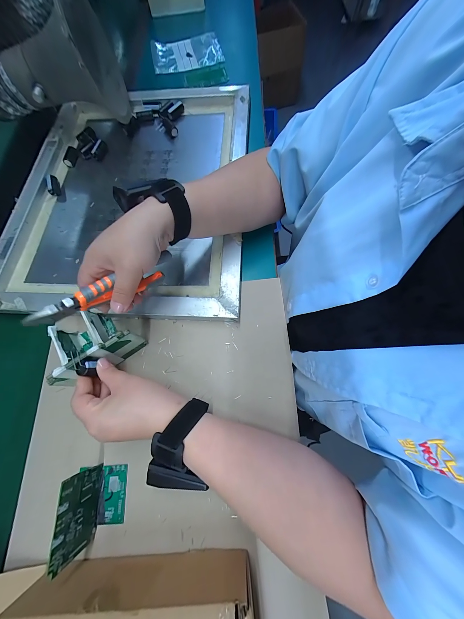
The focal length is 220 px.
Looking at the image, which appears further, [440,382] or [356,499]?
[356,499]

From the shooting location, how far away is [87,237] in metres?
0.387

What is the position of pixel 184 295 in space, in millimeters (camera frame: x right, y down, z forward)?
(-76, -23, 348)

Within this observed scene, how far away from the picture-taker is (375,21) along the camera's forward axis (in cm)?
167.0

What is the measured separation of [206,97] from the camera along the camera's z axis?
0.477 metres

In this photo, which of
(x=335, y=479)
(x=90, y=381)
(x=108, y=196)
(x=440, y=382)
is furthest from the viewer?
(x=108, y=196)

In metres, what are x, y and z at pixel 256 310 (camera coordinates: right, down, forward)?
(0.037, 0.001, 0.329)

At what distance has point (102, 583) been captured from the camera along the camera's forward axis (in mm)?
209

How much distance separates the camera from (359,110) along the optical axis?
7.24 inches

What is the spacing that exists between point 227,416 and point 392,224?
265 mm

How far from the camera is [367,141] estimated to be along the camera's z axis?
0.186 meters

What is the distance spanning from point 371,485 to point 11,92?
0.761m

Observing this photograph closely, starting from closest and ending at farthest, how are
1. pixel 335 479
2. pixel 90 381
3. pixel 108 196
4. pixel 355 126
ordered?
pixel 355 126 → pixel 335 479 → pixel 90 381 → pixel 108 196

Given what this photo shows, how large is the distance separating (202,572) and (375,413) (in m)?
0.226

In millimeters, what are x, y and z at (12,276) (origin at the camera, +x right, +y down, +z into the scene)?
(-365, -55, 362)

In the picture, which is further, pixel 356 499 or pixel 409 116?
pixel 356 499

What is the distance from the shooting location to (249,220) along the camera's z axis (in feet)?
1.034

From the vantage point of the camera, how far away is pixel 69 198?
42.9 centimetres

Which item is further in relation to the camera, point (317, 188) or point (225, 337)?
point (225, 337)

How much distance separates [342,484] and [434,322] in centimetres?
18.1

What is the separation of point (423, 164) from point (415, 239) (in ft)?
0.139

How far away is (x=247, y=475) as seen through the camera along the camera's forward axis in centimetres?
20.5

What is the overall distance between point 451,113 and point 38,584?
1.677 feet
